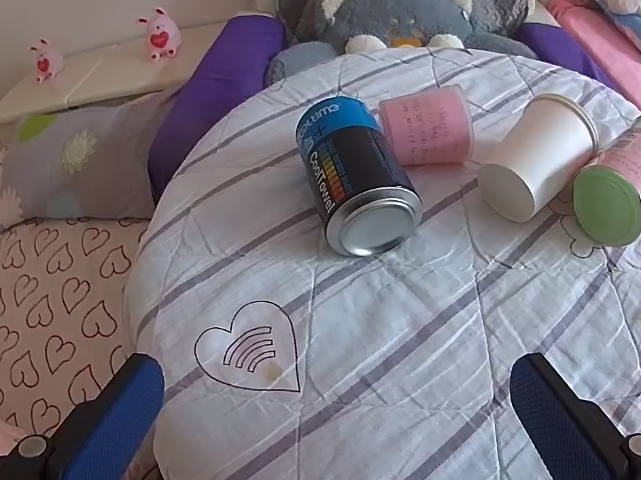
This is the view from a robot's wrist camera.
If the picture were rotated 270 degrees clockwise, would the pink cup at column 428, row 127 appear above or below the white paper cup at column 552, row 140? Below.
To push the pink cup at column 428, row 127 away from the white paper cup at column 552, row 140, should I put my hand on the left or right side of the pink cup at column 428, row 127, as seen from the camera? Right.
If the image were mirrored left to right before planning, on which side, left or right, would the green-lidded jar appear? Left.
